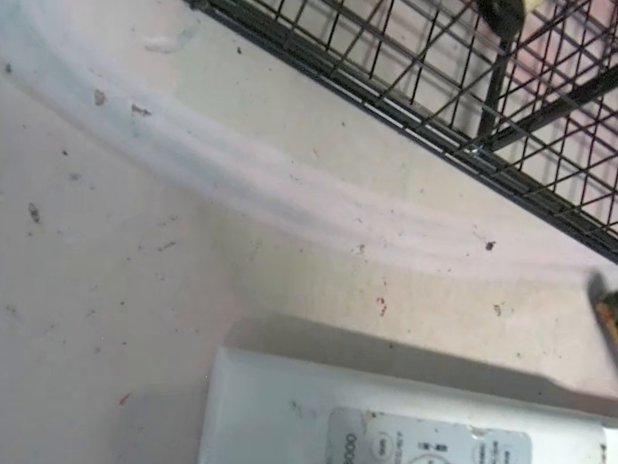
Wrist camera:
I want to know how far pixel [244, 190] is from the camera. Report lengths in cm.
11.4
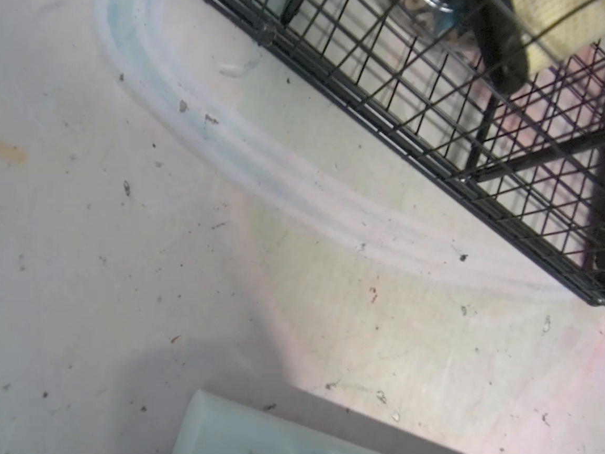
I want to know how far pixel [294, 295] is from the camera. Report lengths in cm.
11.3
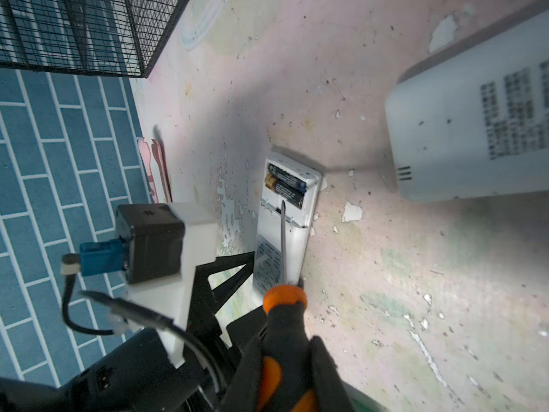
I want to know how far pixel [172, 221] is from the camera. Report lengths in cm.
12.3
